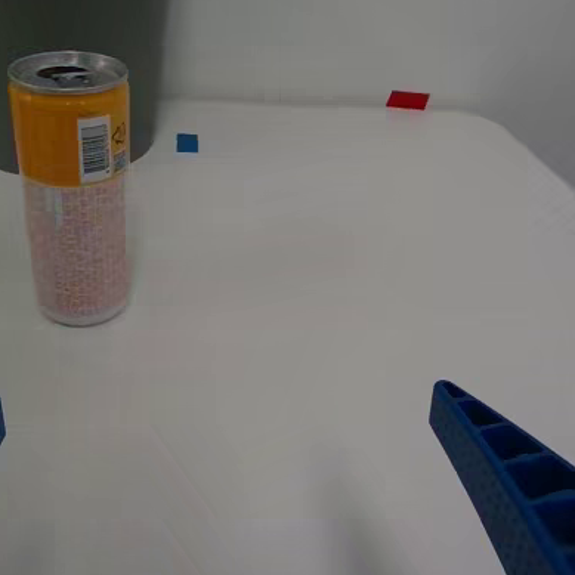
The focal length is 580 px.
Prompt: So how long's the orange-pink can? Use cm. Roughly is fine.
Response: around 14 cm

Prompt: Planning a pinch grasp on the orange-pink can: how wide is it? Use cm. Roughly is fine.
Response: around 5 cm

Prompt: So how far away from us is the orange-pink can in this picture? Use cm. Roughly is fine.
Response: around 26 cm

